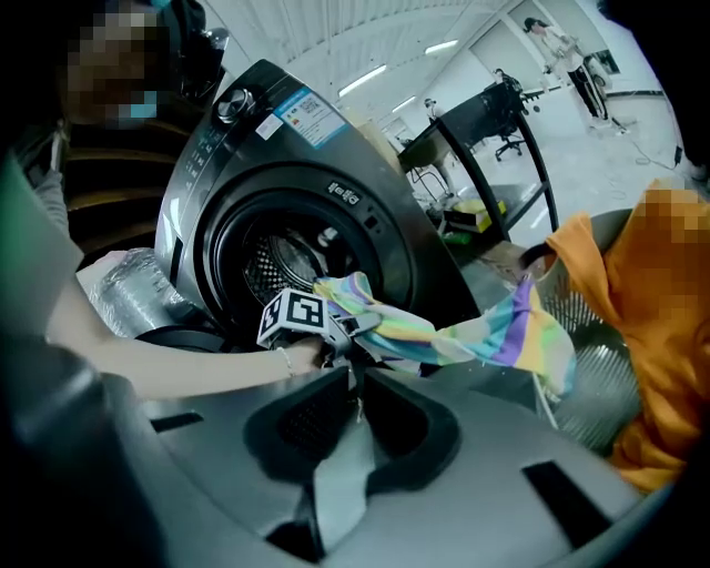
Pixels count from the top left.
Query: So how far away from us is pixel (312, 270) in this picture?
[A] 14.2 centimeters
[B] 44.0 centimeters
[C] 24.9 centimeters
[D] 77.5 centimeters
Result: [D]
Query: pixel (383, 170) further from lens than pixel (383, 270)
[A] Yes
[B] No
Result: [B]
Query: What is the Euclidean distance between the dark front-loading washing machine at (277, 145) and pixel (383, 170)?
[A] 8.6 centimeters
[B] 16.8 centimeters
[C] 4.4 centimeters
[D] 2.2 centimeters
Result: [B]
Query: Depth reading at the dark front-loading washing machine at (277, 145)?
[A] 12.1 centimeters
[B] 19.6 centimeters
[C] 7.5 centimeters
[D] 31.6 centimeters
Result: [B]
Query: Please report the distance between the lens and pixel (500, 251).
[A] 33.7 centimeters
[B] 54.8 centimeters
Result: [B]
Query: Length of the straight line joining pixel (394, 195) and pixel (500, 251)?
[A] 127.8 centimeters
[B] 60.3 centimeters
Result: [B]
